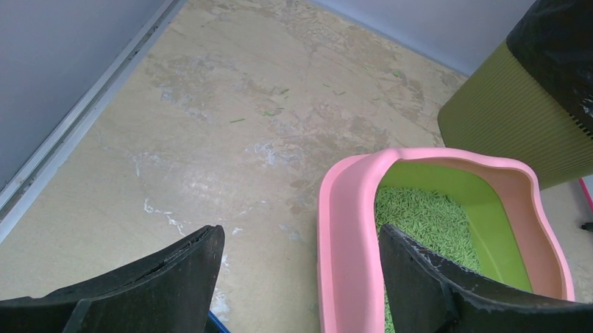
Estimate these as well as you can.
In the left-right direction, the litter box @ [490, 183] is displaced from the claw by 9 in to the right.
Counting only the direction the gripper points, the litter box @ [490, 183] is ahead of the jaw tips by 8 in.
